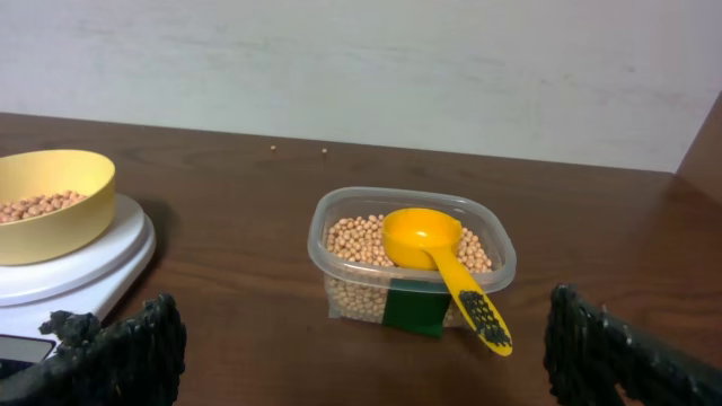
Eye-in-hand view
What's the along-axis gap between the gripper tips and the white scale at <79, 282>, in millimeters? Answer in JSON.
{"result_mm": 150}
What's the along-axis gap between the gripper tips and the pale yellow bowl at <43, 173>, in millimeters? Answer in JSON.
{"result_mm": 232}
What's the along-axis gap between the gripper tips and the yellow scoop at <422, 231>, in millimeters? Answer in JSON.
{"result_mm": 202}
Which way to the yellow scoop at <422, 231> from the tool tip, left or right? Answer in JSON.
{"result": "right"}
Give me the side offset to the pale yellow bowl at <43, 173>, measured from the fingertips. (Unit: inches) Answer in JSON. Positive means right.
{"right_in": -11.1}
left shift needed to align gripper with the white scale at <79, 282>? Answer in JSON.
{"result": true}
